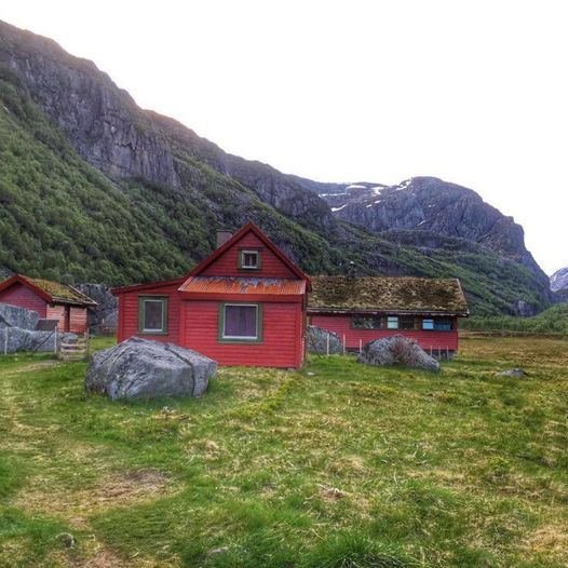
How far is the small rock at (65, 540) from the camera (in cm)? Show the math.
Opposite edges: (56, 540), (75, 540)
Physical size ≈ 24.3 cm
Size in the image = 75 - 56 = 19 px
Focal length ≈ 560 px
Depth = focal length × physical size / size in the image = 560 × 24.3 / 19 = 716.2 cm
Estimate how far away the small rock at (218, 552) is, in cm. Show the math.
Opposite edges: (207, 555), (228, 548)
Physical size ≈ 26.4 cm
Size in the image = √((228 - 207)² + (555 - 548)²) = 22 px
Depth = focal length × physical size / size in the image = 560 × 26.4 / 22 = 672.0 cm
